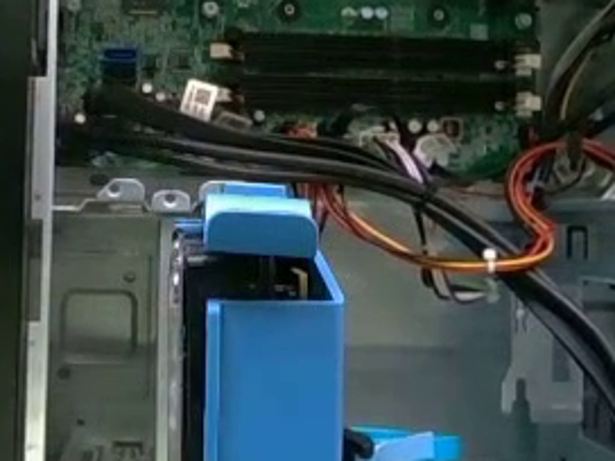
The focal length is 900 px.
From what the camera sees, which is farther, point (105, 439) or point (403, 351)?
point (403, 351)

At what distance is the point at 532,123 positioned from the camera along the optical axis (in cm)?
45.4

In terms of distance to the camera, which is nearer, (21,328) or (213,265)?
(213,265)

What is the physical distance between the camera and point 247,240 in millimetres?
130

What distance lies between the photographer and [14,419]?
26.4 centimetres

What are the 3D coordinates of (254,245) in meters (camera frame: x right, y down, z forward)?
(-0.008, 0.002, 0.130)

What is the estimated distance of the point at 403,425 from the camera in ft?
1.536

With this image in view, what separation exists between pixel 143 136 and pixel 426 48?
16.0 centimetres

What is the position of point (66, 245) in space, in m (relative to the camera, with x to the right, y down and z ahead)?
(-0.119, 0.007, 0.432)

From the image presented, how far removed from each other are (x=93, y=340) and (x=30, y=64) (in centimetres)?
20.2

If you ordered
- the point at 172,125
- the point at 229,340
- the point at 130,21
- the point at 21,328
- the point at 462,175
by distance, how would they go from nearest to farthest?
the point at 229,340, the point at 21,328, the point at 172,125, the point at 130,21, the point at 462,175

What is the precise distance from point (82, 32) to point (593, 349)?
0.861 feet

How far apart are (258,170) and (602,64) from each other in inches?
8.02

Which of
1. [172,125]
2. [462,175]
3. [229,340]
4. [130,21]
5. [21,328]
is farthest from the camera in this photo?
[462,175]

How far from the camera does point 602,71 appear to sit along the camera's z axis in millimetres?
471

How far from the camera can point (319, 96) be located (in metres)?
0.434

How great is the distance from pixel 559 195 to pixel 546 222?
4.3cm

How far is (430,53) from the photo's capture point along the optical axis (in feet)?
1.461

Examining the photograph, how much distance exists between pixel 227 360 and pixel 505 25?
0.368 meters

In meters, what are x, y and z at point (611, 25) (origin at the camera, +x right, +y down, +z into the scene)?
(0.146, -0.100, 0.448)

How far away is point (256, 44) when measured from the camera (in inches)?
16.86

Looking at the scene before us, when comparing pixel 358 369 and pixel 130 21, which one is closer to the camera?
pixel 130 21

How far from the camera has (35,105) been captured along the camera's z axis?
0.268 meters
